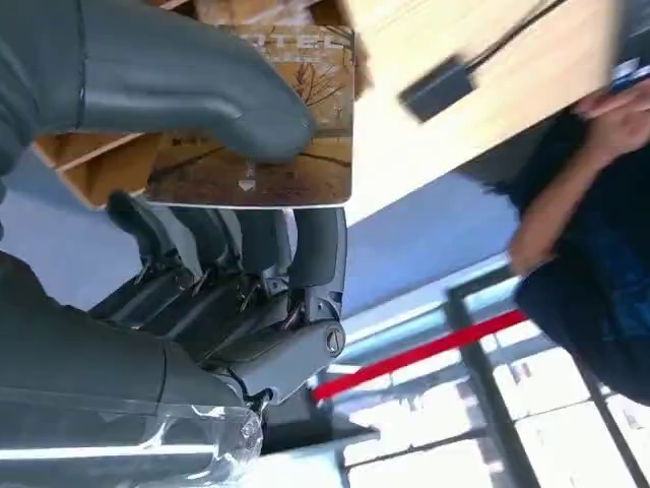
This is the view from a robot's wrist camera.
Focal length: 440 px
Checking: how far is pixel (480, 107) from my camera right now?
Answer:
~0.513 m
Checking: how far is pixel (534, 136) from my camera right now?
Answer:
~0.719 m
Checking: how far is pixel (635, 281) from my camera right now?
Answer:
~0.628 m
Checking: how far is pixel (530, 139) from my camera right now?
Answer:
~0.724 m
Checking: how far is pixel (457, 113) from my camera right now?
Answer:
~0.510 m
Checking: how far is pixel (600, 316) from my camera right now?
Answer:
~0.651 m
